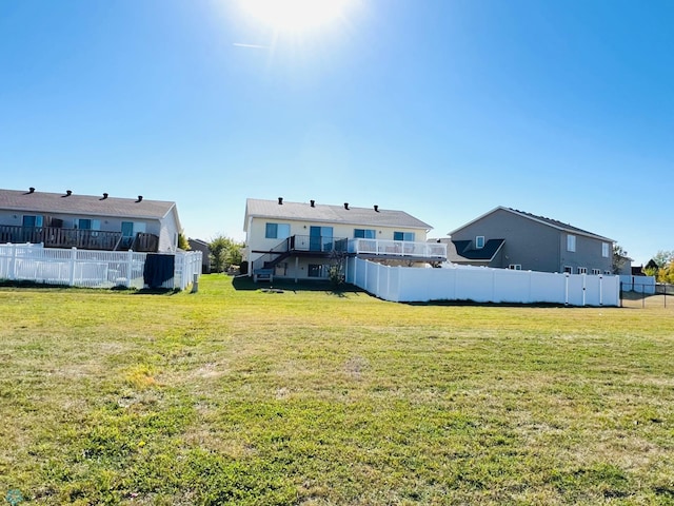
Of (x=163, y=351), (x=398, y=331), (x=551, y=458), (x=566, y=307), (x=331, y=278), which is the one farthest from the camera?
(x=331, y=278)

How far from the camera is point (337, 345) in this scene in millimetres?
7453

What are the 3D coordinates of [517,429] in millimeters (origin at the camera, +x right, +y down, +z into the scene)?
(1785, 1743, 3994)

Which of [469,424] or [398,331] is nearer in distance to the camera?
[469,424]

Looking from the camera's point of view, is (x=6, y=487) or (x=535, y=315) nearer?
(x=6, y=487)

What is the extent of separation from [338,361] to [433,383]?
5.10 feet

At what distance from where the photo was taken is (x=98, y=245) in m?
24.3

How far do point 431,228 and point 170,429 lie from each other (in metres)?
30.1

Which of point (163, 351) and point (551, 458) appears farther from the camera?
point (163, 351)

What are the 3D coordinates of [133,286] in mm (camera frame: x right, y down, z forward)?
(-8626, 1404, 17109)

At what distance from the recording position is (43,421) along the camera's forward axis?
376 cm

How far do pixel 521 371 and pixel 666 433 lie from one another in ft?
7.03

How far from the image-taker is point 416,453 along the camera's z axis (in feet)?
11.2

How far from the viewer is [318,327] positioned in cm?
944

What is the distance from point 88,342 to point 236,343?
2.44 meters

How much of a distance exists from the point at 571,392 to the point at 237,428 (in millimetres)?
4203

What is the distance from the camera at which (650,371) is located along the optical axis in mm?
6434

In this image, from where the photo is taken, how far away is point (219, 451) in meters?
3.31

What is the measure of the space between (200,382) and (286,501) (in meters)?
2.79

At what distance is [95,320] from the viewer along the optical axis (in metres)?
8.86

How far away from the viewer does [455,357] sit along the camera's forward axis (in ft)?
22.4

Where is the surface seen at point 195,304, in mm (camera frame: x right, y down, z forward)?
(-4789, 1727, 13664)

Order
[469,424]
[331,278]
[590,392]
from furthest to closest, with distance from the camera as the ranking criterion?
[331,278] > [590,392] > [469,424]
